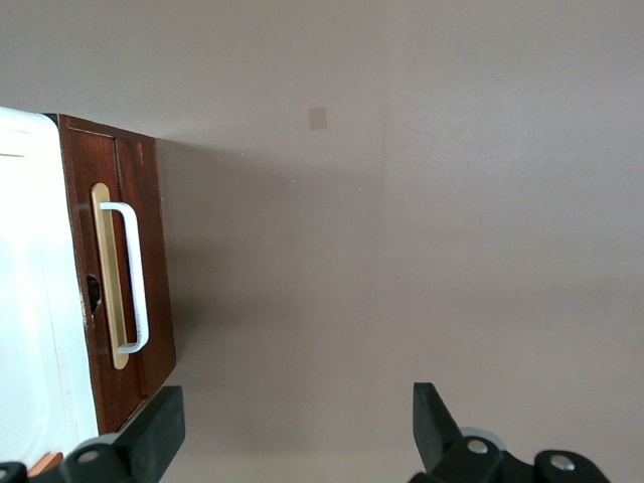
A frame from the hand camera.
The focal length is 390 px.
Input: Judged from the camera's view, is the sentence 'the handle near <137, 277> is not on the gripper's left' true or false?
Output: false
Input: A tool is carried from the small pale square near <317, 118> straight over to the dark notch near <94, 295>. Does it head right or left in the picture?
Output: left
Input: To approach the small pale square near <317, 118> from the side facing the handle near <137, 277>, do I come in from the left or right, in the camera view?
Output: left
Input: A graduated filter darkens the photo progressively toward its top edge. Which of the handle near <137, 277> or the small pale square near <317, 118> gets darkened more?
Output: the small pale square
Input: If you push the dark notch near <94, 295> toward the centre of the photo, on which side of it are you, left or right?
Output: left
